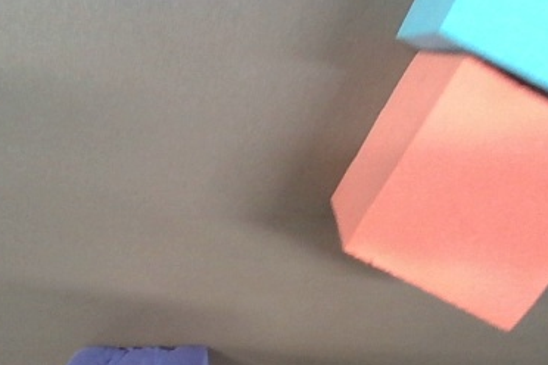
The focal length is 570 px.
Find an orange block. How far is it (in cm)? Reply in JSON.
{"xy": [479, 183], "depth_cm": 16.1}
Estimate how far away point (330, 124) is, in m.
0.215
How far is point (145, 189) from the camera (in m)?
0.229
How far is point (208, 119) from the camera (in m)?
0.218
